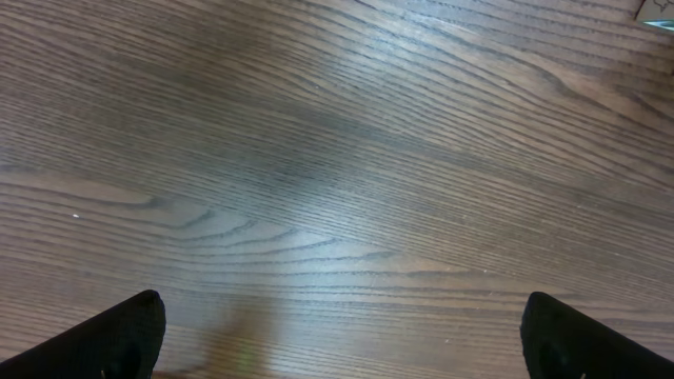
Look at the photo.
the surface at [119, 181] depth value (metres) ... 0.235
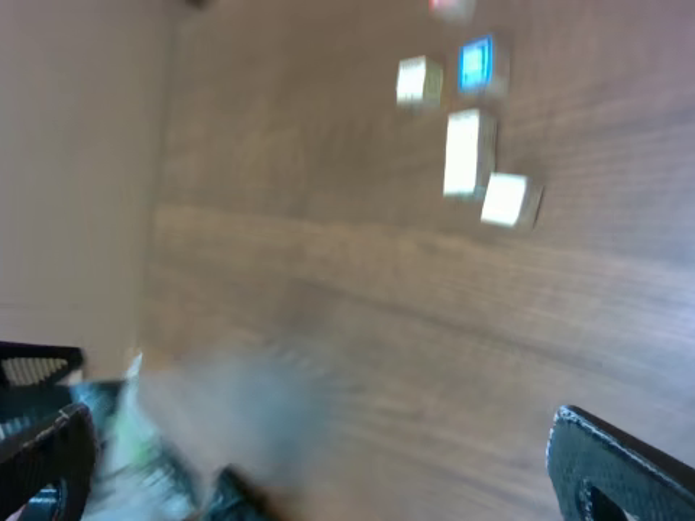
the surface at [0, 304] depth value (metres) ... 0.807
